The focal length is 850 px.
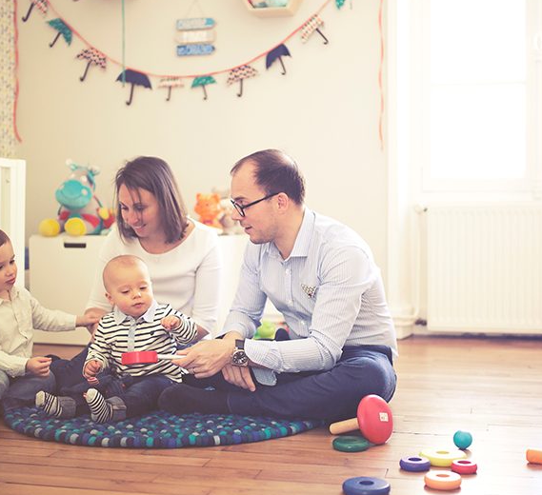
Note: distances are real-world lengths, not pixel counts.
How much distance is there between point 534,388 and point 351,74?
5.89 ft

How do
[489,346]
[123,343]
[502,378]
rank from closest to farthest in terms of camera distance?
[123,343]
[502,378]
[489,346]

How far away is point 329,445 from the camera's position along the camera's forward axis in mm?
1916

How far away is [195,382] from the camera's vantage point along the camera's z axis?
219 centimetres

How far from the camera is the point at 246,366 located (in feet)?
6.65

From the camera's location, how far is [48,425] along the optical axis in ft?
6.76

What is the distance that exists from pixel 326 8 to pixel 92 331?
209cm

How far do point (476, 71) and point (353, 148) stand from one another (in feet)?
2.20

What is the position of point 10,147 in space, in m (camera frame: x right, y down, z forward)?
(-1.30, -0.50, 4.22)

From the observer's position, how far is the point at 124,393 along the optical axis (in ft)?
7.09

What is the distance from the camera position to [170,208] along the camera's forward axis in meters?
2.40

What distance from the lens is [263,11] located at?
12.5ft

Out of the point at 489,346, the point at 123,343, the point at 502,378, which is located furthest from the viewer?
the point at 489,346

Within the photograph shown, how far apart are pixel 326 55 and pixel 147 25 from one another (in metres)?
0.90

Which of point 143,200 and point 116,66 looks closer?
point 143,200

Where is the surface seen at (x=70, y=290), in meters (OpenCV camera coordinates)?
(-0.85, 0.18, 3.58)

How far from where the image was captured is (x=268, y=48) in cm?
392

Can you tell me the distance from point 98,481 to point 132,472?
0.28 ft

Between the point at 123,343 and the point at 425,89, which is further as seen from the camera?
the point at 425,89

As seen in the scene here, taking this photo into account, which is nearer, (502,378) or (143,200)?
(143,200)

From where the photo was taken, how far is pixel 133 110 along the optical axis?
4106 mm

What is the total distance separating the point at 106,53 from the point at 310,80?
1.02 m

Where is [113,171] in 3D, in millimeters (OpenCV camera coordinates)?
(-768, -370, 4152)
